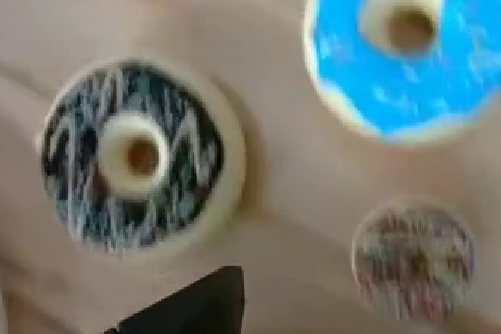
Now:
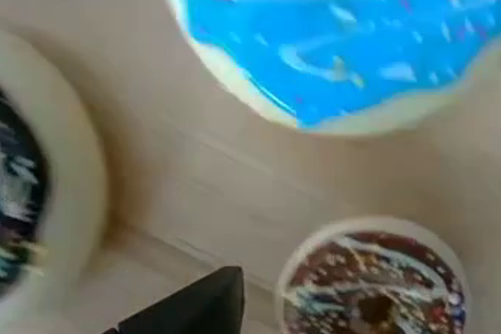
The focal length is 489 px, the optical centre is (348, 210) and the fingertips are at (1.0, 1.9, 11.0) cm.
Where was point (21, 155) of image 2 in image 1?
[210, 145]
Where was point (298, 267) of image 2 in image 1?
[368, 225]
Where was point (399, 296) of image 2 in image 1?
[431, 249]
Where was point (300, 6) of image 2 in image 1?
[385, 66]
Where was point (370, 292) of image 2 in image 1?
[413, 245]
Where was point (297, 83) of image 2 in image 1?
[380, 108]
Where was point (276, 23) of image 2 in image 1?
[371, 74]
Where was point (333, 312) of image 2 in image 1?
[388, 257]
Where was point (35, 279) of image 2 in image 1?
[204, 224]
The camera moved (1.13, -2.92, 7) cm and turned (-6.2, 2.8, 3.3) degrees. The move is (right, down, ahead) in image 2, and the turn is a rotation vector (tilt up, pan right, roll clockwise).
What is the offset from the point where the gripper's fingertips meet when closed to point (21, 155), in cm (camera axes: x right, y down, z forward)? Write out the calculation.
In image 1: (210, 145)
Lens distortion: small
With the camera's turn undone = (210, 145) rotated by (6.2, -2.8, -3.3) degrees = (176, 98)
Parallax in x = 176 - 21 = 155 px
Pixels from centre = 176 - 348 = -172 px
Depth = (focal length * move right - pixels from centre * move ahead) / parallax = (489 * 1.13 - (-172) * 7) / 155 = (552.57 - (-1204)) / 155 = 1756.57 / 155 = 11.3 cm
Right of the camera = (x - centre x) * depth / focal length = (21 - 348) * 11.3 / 489 = -7.6 cm
Down from the camera = (y - centre y) * depth / focal length = (155 - 210) * 11.3 / 489 = -1.3 cm
From the fingertips = (right, down, depth) - fingertips = (-7.6, -1.3, 11.3) - (1.0, 1.9, 11.0) = (-8.6, -3.2, 0.3) cm
Would closing now pinch that exact spot? no
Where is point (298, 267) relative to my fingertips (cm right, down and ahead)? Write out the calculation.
In image 1: (368, 225)
Lens distortion: small
With the camera's turn undone = (368, 225) rotated by (6.2, -2.8, -3.3) degrees = (343, 172)
Parallax in y = 172 - 267 = -95 px
Pixels from centre = 172 - 210 = -38 px
Depth = (focal length * move down - pixels from centre * move ahead) / parallax = (489 * (-2.92) - (-38) * 7) / (-95) = (-1427.88 - (-266)) / (-95) = -1161.88 / (-95) = 12.2 cm
Right of the camera = (x - centre x) * depth / focal length = (298 - 348) * 12.2 / 489 = -1.2 cm
Down from the camera = (y - centre y) * depth / focal length = (267 - 210) * 12.2 / 489 = 1.4 cm
From the fingertips = (right, down, depth) - fingertips = (-1.2, 1.4, 12.2) - (1.0, 1.9, 11.0) = (-2.2, -0.5, 1.2) cm
Would closing now pinch that exact spot? maybe
